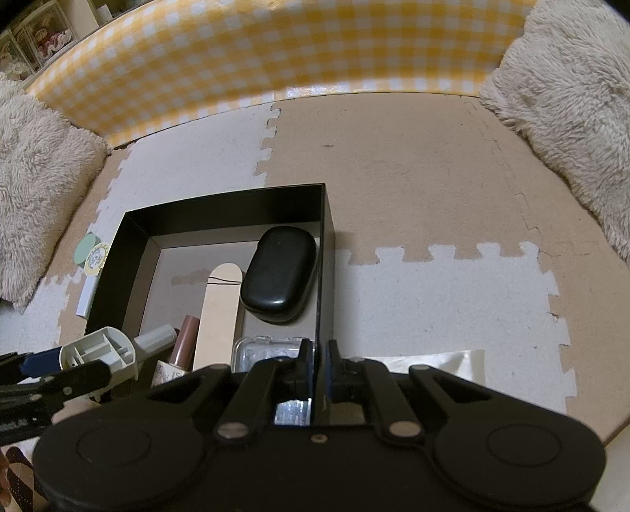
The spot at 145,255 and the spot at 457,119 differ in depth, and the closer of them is the spot at 145,255.
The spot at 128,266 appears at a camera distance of 23.9 centimetres.
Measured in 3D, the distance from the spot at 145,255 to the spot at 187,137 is 24.0 centimetres.
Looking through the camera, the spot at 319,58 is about 32.8 centimetres away.
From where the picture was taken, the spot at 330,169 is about 30.7 centimetres away.
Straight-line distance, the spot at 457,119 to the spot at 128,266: 43.1 centimetres.
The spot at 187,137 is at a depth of 39.6 centimetres.
